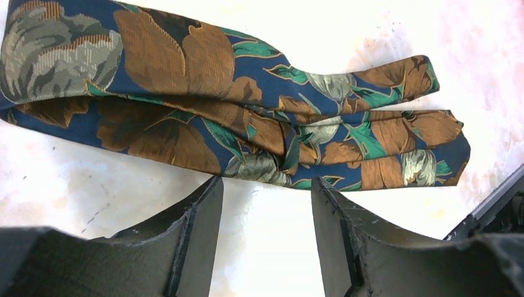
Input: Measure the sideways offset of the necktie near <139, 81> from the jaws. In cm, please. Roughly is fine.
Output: left by 6cm
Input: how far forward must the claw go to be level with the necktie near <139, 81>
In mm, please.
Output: about 15mm
